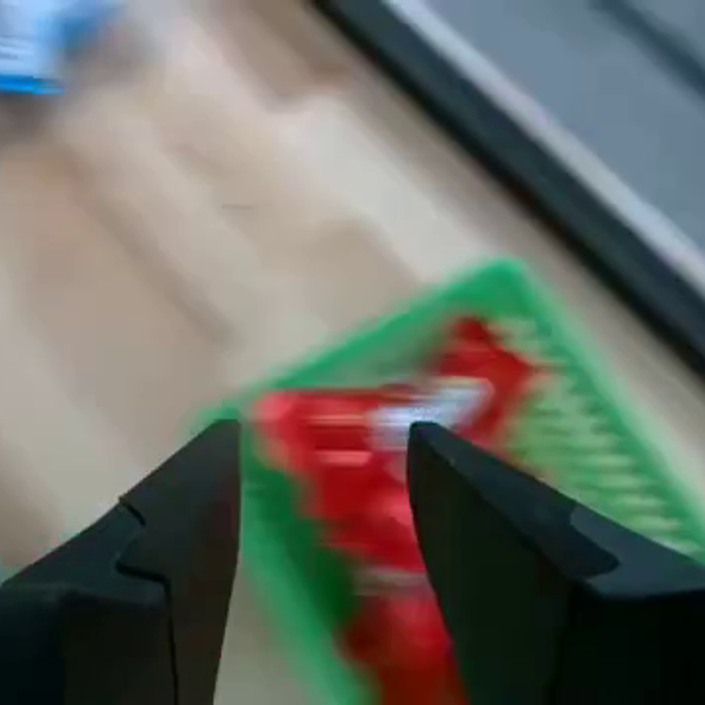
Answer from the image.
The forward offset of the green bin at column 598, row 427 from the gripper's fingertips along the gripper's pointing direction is 7.2 cm.
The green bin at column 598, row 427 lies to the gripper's right.
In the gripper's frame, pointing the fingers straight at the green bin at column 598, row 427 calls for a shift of 8.3 cm to the right and 3.2 cm down.
